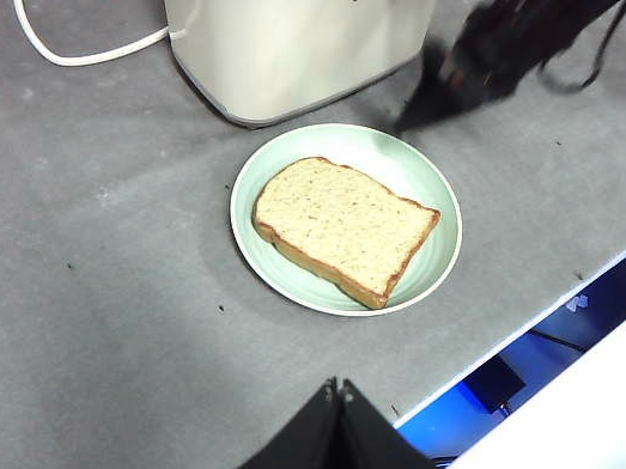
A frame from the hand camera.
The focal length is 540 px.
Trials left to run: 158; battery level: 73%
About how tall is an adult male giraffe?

About 5 to 5.5 metres

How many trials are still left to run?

There are 158 trials left to run.

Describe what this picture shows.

A slice of bread lies on a pale green plate in front of a cream-coloured appliance, with dark, blurry gripper parts at the bottom and upper right.

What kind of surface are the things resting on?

They are resting on a flat grey surface with a few dark specks on it.

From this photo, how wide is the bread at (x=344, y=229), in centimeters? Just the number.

13.9

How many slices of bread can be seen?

Just one

